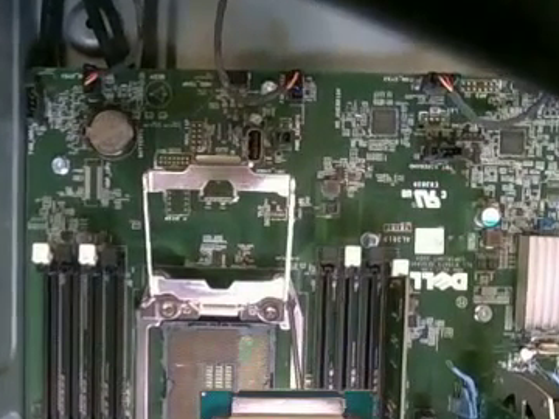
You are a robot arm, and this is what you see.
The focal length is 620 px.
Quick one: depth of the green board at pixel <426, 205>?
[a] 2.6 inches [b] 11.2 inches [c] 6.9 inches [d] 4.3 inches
b
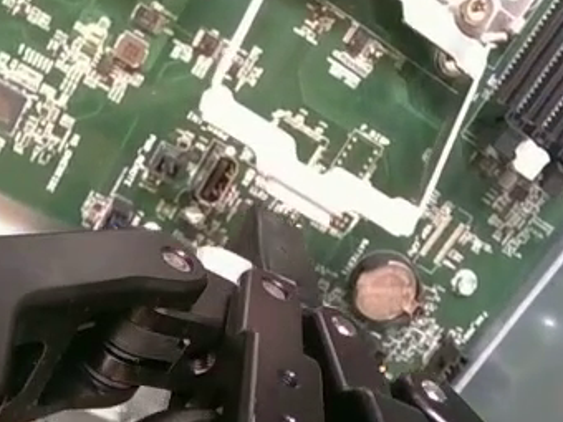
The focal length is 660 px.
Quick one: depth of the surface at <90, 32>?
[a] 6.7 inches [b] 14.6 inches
a
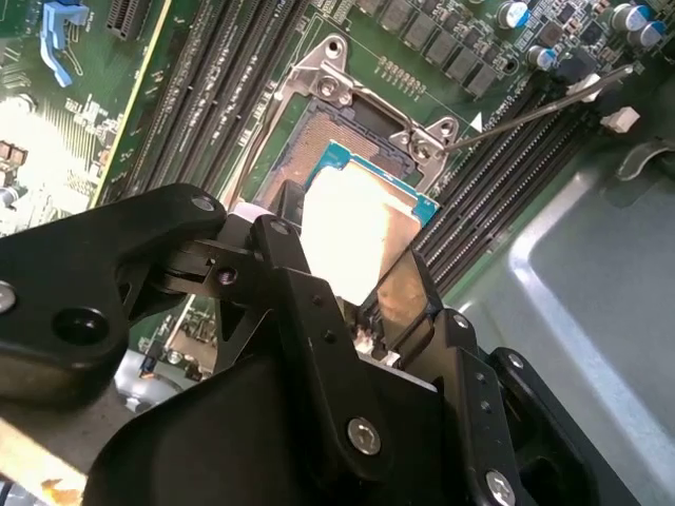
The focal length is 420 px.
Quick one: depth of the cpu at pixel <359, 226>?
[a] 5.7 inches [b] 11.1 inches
a
